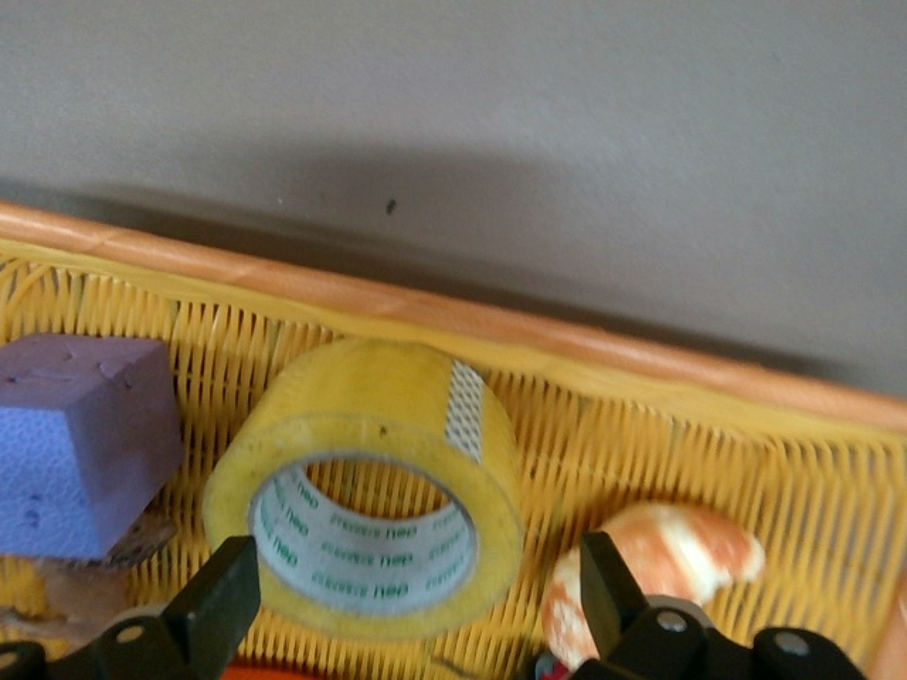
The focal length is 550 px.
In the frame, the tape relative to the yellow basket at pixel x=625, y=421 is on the left.
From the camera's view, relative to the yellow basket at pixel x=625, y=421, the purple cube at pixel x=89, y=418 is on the left.
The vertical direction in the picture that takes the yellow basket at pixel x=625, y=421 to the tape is down.
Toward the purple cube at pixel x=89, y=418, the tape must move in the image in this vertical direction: up.
